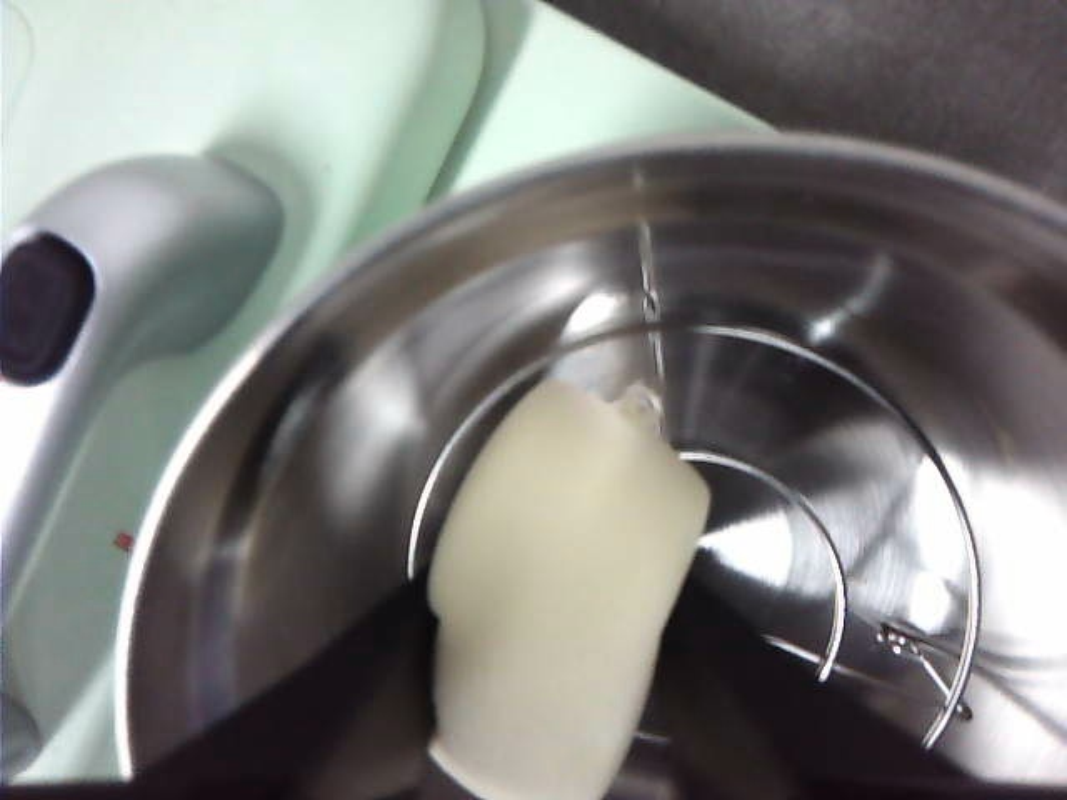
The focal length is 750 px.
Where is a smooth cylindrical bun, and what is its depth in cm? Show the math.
Location: (557, 609)
Edges: (435, 549), (664, 626)
Size in the image = sqrt((664 - 435)**2 + (626 - 549)**2) = 242 px
True size ~ 3.1 cm
Distance from the camera = focal length * true size / size in the image = 750 * 3.1 / 242 = 9.6 cm
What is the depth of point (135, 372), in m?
0.14
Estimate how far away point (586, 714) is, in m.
0.09
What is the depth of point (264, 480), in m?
0.11
